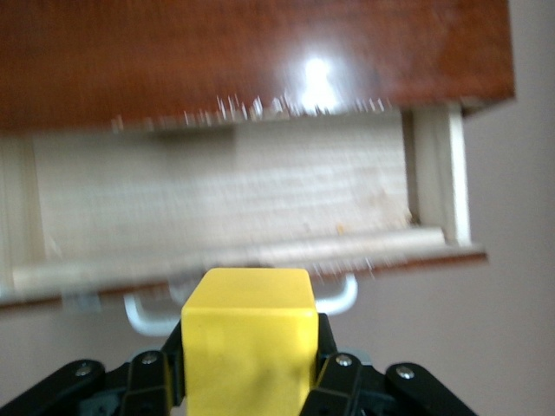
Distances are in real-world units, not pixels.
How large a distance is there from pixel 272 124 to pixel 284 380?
198mm

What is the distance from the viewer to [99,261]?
0.237m

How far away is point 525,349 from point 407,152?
13.47 inches

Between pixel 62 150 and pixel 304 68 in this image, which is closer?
pixel 304 68

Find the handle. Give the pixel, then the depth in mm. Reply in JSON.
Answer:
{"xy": [340, 303], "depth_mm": 252}

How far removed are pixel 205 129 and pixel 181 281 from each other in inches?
4.92

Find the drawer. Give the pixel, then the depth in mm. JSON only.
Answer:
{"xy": [225, 204], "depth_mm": 267}

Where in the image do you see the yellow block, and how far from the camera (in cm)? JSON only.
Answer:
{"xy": [250, 334], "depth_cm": 12.1}

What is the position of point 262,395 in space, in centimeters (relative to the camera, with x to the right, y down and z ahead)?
(-0.6, 6.9, 12.4)

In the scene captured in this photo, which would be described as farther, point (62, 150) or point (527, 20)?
point (527, 20)

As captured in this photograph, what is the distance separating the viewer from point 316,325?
123 millimetres

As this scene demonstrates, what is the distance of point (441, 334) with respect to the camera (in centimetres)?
41.5

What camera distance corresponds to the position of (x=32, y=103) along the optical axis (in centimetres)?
17.2

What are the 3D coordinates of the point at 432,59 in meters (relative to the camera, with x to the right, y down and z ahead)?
(0.089, -0.087, 0.194)

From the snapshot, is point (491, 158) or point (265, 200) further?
point (491, 158)

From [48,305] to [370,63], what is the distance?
0.233m

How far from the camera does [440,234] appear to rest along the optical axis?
24.8cm

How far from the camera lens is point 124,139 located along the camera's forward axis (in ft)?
0.848

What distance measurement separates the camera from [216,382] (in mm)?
123

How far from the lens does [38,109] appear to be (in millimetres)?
172
